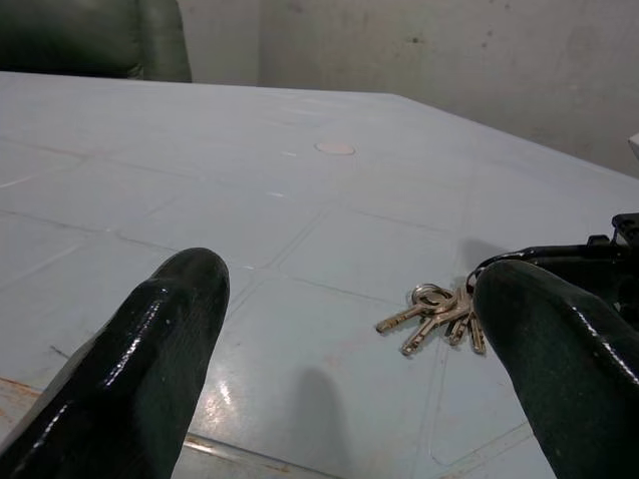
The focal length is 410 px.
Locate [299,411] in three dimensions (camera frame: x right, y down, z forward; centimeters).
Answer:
(-0.8, 7.2, 17.0)

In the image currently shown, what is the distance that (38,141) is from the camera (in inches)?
15.69

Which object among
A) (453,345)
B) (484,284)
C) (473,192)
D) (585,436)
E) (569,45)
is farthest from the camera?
(569,45)

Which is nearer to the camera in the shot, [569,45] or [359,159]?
[359,159]

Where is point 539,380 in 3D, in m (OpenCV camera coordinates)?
(0.042, 0.027, 0.077)

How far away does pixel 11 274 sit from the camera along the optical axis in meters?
0.222

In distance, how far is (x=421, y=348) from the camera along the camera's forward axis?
210mm

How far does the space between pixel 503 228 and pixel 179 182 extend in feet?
0.934

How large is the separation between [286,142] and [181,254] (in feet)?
1.360

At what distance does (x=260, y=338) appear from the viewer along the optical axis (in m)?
0.203

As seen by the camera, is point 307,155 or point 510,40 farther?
point 510,40

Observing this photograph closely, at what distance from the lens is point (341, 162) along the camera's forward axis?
455mm

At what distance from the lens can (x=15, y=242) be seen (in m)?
0.248

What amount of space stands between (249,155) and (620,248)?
33.8 cm

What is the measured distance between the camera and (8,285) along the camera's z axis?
0.215 meters

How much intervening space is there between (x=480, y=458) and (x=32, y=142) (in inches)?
17.84

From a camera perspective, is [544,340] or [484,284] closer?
[544,340]

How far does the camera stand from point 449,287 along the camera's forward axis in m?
0.260

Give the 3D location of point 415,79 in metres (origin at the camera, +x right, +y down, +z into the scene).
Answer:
(0.245, -0.408, 1.028)

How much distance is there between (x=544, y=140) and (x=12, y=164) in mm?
908

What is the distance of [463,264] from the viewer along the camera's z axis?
11.33 inches

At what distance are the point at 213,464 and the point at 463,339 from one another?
14.0cm

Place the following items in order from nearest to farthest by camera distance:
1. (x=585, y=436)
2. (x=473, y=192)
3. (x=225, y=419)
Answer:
(x=585, y=436) → (x=225, y=419) → (x=473, y=192)
